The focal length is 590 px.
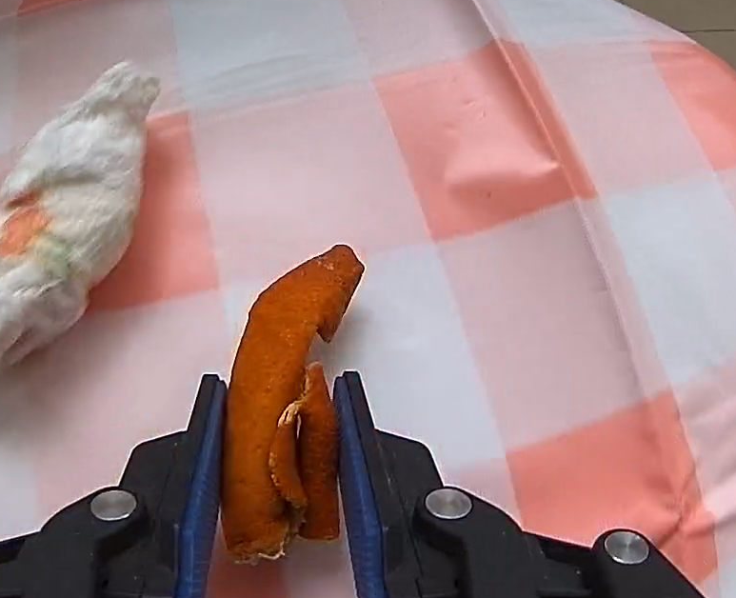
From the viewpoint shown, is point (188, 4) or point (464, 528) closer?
point (464, 528)

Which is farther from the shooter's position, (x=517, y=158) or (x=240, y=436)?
(x=517, y=158)

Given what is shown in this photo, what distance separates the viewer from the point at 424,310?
0.479 feet

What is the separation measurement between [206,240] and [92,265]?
34mm

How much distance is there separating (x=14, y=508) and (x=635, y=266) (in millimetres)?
174

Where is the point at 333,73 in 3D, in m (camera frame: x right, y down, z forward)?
(-0.009, -0.067, 0.166)

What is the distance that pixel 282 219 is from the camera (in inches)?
5.90

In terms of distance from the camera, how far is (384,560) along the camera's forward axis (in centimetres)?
7.4

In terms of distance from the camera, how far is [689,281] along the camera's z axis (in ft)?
0.514

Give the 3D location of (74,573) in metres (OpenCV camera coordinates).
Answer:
(-0.034, 0.035, 0.060)

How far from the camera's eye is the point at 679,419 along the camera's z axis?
0.142m

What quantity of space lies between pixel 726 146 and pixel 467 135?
0.342 feet

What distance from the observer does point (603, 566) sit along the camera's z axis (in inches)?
2.77

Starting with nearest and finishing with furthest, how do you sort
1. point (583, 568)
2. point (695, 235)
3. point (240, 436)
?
1. point (583, 568)
2. point (240, 436)
3. point (695, 235)

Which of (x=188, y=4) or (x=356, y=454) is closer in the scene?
(x=356, y=454)

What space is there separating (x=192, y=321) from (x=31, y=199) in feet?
0.159

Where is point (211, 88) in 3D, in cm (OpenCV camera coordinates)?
(-4.5, -6.2, 16.1)

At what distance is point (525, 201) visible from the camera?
157 millimetres

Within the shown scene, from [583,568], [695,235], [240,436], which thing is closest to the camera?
[583,568]

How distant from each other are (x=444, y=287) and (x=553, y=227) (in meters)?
0.036

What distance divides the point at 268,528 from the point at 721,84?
222 mm

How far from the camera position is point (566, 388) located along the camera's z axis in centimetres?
14.2

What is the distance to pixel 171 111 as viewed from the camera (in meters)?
0.157
